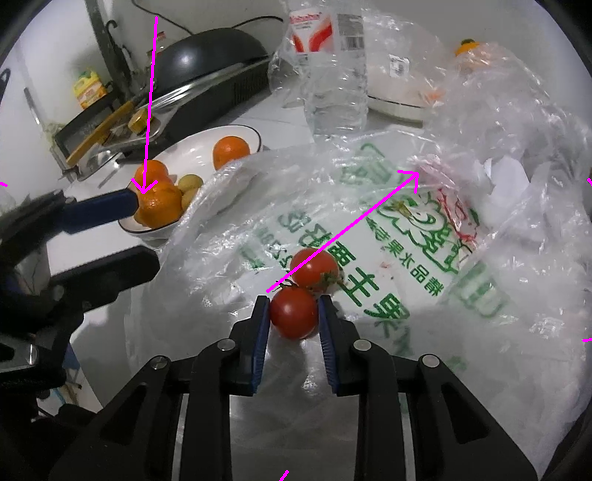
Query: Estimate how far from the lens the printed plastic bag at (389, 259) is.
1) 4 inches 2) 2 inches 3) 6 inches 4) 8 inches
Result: 3) 6 inches
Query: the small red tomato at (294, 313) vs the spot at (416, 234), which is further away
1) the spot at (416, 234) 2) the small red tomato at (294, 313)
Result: 1) the spot at (416, 234)
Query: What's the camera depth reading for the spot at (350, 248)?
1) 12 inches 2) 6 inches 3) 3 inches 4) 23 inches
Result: 2) 6 inches
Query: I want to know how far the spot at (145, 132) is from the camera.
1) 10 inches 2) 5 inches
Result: 1) 10 inches
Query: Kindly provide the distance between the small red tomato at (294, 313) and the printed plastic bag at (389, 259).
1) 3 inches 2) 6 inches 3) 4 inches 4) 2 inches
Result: 1) 3 inches
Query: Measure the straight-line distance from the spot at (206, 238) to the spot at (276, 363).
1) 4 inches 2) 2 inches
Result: 1) 4 inches
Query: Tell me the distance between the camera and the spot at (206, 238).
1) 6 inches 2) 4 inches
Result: 1) 6 inches
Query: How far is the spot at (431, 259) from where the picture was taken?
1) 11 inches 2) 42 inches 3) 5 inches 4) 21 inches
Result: 3) 5 inches
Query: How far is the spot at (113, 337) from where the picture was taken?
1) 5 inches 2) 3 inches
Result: 1) 5 inches
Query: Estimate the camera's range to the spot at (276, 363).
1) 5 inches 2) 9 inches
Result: 1) 5 inches
